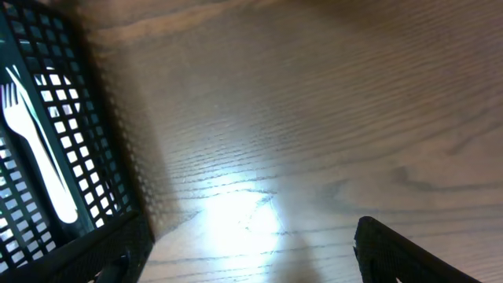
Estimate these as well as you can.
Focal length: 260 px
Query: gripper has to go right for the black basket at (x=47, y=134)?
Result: no
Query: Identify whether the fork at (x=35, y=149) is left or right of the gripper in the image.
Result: left
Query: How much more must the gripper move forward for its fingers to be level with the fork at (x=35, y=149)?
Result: 16.6 centimeters
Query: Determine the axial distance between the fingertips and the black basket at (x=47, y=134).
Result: 8.9 centimeters
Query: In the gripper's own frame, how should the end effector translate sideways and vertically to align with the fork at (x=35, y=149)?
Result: left: 22.8 centimeters, down: 4.9 centimeters
